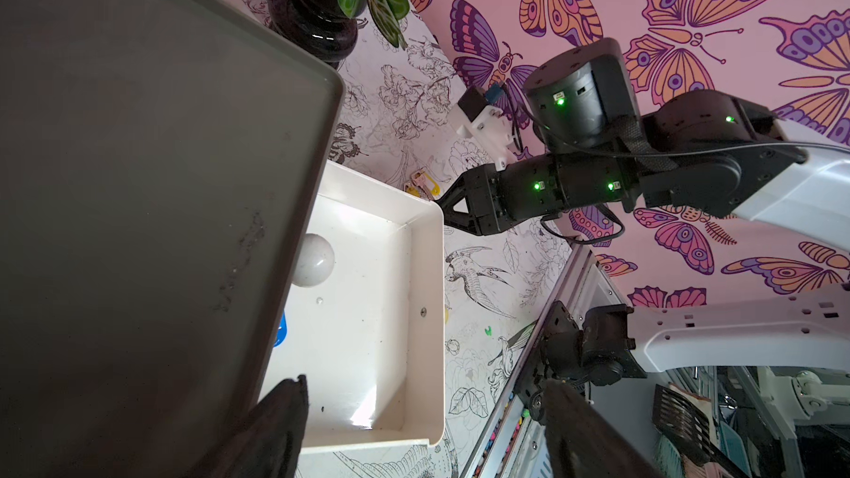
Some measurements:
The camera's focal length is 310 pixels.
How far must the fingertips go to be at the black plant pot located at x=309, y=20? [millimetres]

392 mm

